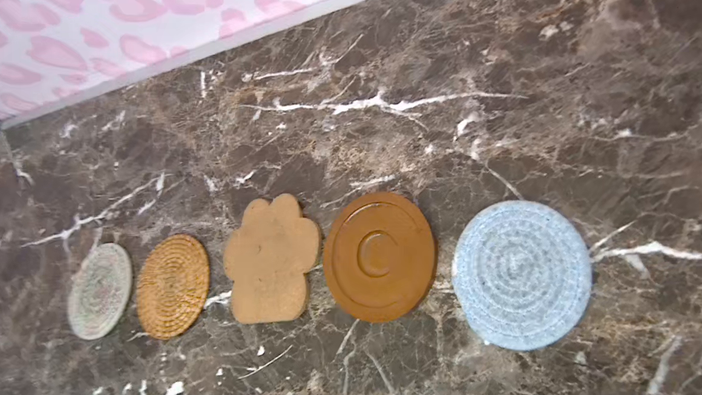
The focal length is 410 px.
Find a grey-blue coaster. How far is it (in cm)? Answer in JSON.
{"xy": [520, 257], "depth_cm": 32.2}
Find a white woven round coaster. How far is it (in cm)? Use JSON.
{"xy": [100, 292], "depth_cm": 49.2}
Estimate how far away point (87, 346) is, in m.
0.488
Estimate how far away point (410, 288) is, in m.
0.345
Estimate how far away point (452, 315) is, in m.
0.336
